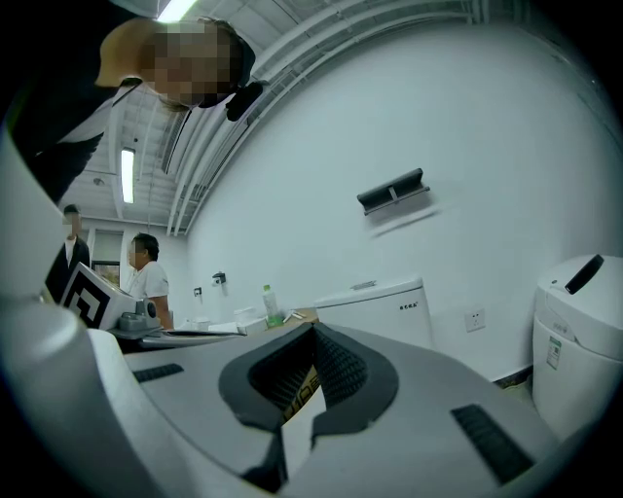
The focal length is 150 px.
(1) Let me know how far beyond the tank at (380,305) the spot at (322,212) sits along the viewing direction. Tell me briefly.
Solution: Estimated 16.7 inches.
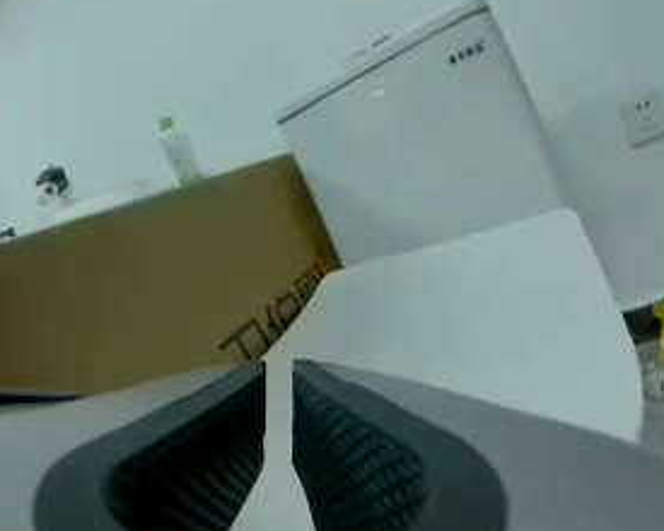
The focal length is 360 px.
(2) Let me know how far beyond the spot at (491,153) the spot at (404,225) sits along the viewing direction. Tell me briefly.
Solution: Estimated 3.6 inches.
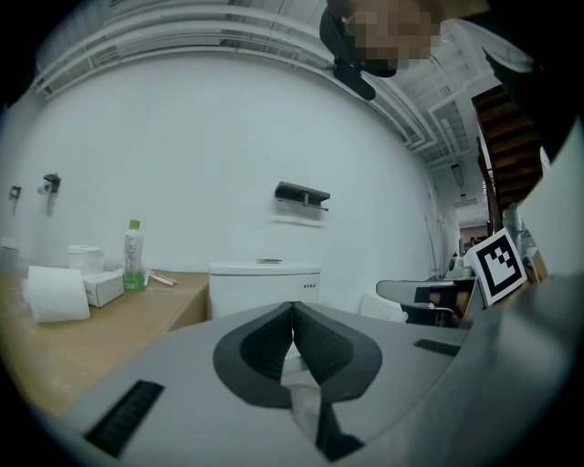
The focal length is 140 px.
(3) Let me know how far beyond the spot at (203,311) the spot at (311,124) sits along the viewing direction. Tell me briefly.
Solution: Estimated 20.5 inches.
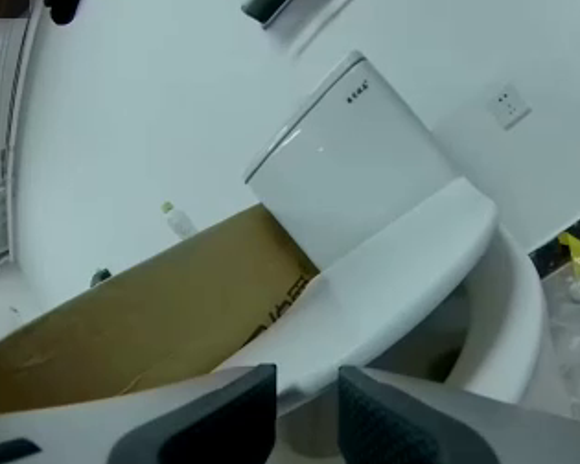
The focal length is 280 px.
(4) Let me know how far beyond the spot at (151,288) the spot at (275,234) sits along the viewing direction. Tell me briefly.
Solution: Estimated 10.3 inches.
